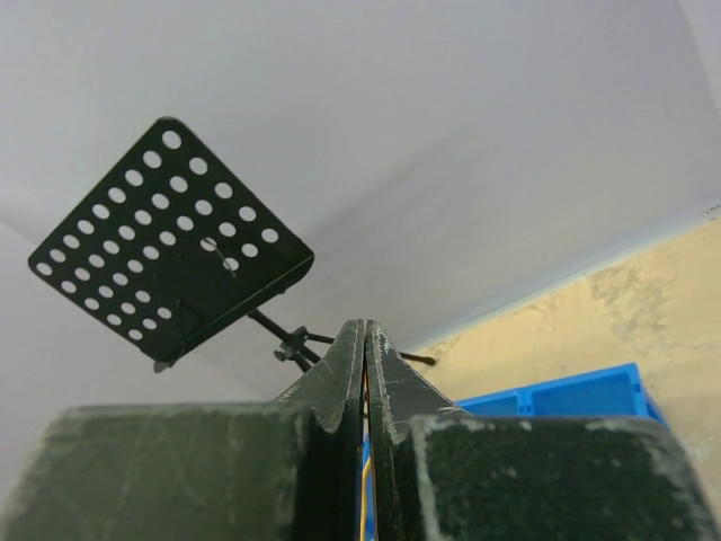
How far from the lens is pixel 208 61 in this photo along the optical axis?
2.298 feet

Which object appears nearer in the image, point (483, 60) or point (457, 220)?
point (483, 60)

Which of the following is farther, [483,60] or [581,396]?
[483,60]

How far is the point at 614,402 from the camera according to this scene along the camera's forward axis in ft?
1.982

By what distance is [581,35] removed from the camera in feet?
2.031

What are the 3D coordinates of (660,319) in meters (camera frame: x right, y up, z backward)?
(0.459, -0.066, -0.690)

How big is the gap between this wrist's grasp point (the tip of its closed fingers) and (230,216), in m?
0.503

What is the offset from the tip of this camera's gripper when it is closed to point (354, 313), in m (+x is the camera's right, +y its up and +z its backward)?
(-0.034, -0.067, -0.883)

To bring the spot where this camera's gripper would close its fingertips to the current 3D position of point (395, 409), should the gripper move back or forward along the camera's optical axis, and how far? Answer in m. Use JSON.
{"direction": "back", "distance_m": 0.072}

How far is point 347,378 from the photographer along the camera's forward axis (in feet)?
0.306

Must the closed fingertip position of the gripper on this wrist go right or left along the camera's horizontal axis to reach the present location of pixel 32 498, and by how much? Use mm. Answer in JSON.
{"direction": "left", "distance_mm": 21}

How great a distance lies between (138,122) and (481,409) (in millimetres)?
765

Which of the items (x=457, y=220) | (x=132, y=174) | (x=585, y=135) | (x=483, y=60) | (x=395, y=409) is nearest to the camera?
(x=395, y=409)

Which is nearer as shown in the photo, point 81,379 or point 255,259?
point 255,259

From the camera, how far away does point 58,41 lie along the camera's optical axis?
0.704 m

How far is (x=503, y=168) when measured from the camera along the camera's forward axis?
76.2 centimetres

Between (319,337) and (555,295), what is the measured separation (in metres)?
0.464

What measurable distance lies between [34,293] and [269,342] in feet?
1.697

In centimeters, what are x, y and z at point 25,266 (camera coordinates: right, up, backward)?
(-74.1, 2.3, -94.3)

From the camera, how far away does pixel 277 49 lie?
2.222ft

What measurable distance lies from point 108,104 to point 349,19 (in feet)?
1.479

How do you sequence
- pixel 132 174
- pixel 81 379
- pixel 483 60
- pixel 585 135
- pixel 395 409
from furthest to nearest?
pixel 81 379 → pixel 585 135 → pixel 483 60 → pixel 132 174 → pixel 395 409

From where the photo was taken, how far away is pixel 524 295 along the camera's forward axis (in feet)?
2.999

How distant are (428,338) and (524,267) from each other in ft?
0.900

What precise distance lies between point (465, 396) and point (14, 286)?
946mm

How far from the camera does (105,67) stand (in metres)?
0.724

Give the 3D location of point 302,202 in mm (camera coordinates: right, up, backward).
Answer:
(-128, 144, -852)
